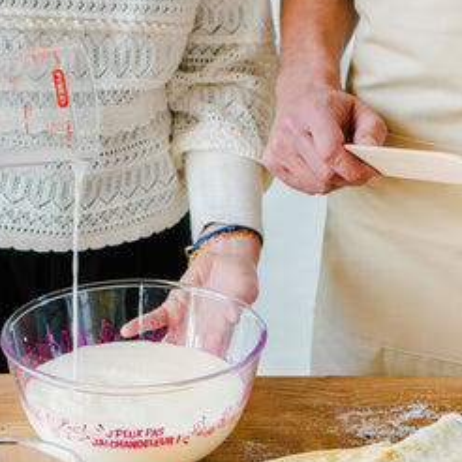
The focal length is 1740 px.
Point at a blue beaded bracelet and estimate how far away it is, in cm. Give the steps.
Pixel: (220, 233)
Edges: (184, 250), (256, 230)
Size in pixels = √((256 − 184)² + (250 − 230)²) = 75 px
Actual size ≈ 6.7 cm
Depth = focal length × actual size / size in pixels = 1740 × 6.7 / 75 = 155.4 cm
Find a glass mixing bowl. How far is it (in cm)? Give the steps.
Pixel: (134, 370)
Edges: (10, 370), (256, 372)
Size in pixels = √((256 − 10)² + (372 − 370)²) = 246 px
Actual size ≈ 19.1 cm
Depth = focal length × actual size / size in pixels = 1740 × 19.1 / 246 = 135.1 cm
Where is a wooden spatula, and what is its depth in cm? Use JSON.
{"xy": [423, 164], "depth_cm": 149.7}
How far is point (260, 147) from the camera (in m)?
1.64
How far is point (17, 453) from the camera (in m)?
1.25
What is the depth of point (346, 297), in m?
1.74
